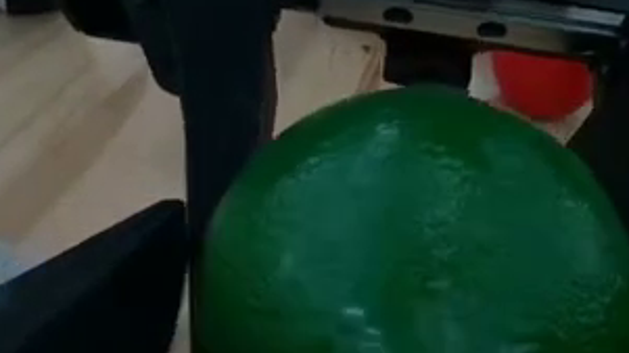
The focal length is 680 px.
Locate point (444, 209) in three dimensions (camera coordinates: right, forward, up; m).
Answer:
(0.015, 0.076, -0.004)

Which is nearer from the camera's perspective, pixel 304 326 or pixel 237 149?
pixel 304 326

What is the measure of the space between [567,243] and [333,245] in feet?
0.088

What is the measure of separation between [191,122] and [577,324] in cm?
7.5

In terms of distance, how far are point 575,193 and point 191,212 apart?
66 millimetres

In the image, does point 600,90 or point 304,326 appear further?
point 600,90

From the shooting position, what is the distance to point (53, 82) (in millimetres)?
407

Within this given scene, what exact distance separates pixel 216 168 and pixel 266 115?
0.014 m

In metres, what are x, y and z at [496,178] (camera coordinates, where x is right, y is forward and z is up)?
(0.021, 0.079, 0.000)

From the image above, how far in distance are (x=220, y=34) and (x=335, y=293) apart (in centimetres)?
6.2

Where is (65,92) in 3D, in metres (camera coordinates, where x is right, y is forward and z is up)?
(-0.145, 0.402, 0.050)

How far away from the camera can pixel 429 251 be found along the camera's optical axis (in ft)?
0.244

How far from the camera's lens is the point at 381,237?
0.249ft

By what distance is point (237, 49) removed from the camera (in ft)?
0.392

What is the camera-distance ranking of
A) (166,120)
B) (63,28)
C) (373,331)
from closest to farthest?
(373,331) < (166,120) < (63,28)

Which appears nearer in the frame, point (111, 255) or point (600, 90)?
point (111, 255)

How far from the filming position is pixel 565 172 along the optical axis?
3.27 inches

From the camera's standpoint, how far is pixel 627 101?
0.393ft

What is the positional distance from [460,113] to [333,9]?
0.206 ft

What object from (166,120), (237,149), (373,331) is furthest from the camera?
(166,120)

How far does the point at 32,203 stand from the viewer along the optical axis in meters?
0.326

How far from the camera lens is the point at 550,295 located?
0.241ft

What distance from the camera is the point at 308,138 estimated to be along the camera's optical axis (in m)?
0.087
